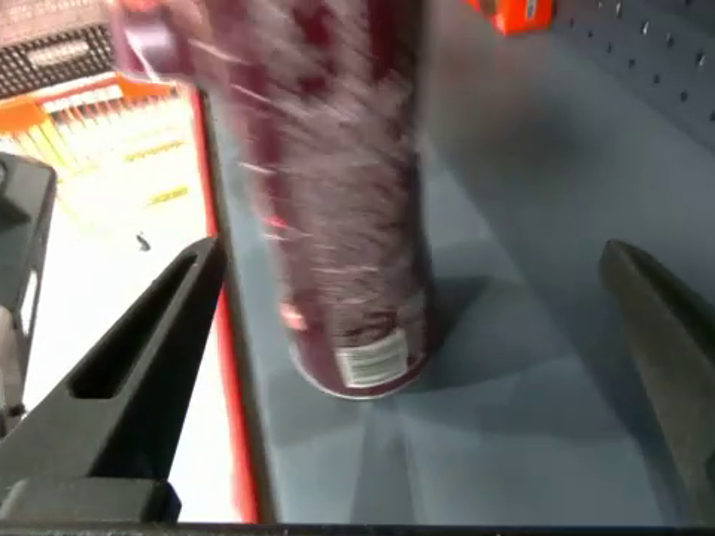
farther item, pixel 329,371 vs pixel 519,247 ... pixel 519,247
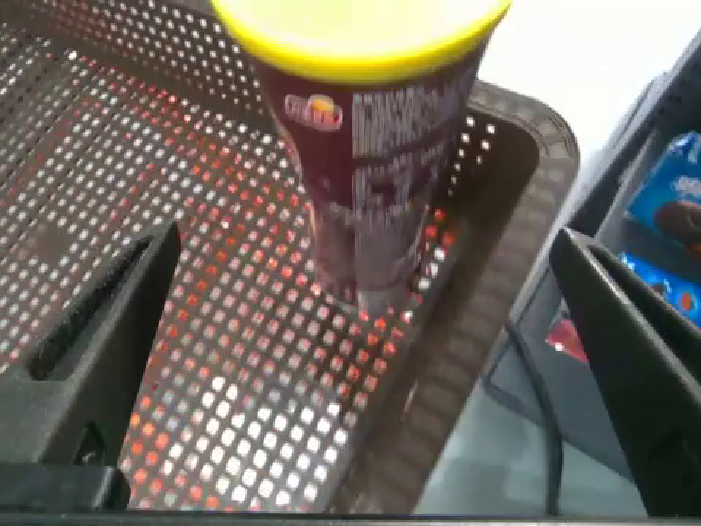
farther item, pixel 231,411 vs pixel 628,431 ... pixel 231,411
